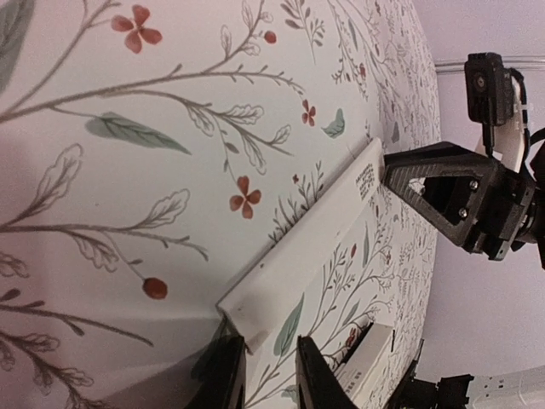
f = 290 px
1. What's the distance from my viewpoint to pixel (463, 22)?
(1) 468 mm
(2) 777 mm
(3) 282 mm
1
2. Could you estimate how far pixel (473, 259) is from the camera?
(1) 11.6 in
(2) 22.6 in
2
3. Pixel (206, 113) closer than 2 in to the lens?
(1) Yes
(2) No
2
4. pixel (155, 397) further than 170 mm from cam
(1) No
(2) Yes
1
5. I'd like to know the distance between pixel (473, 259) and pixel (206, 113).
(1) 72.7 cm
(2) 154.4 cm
1
